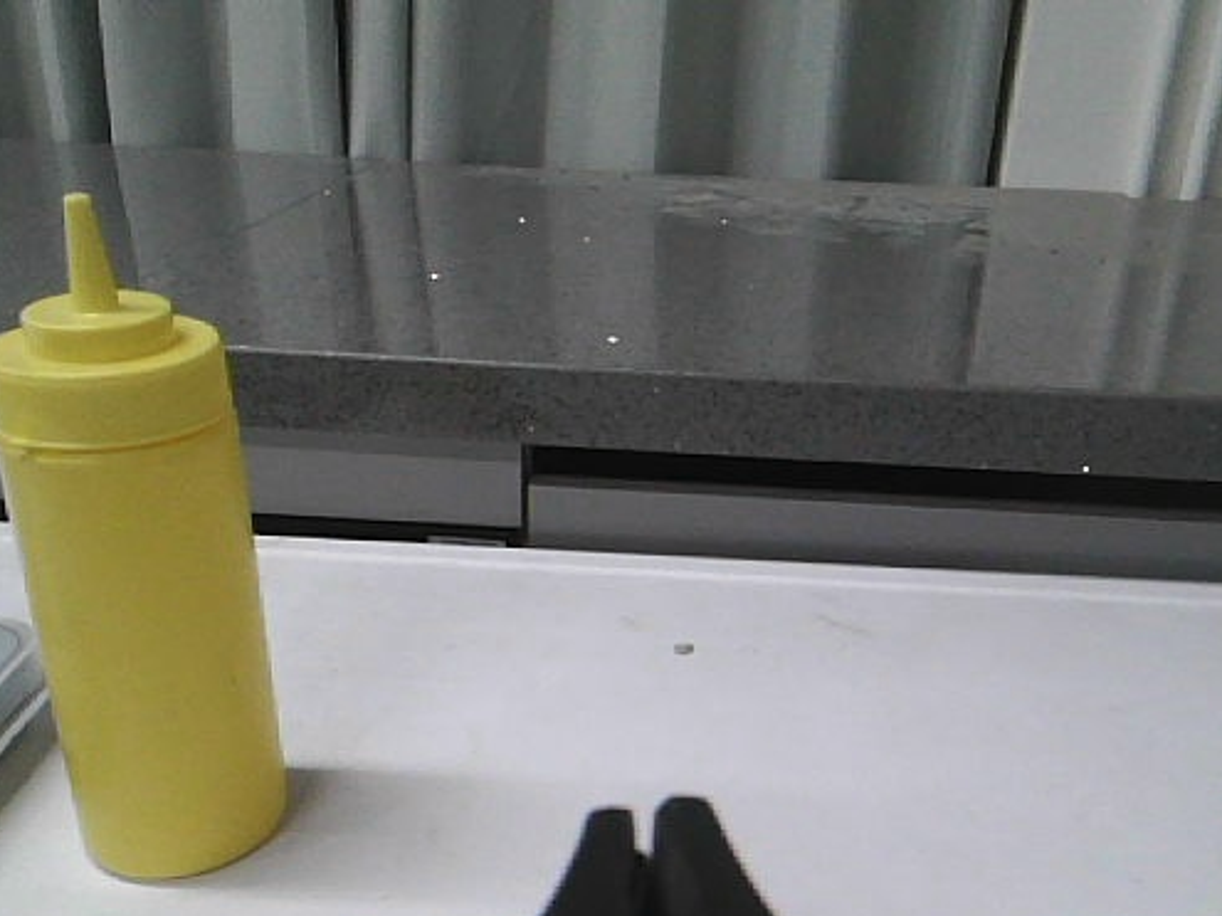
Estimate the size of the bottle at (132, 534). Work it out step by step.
Physical span: about 19.3 cm
Edges: (71, 193), (193, 872)
Span in the image = sqrt((193 - 71)^2 + (872 - 193)^2) = 690 px
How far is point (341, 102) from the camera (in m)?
1.110
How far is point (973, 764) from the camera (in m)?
0.444
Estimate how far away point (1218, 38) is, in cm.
102.3
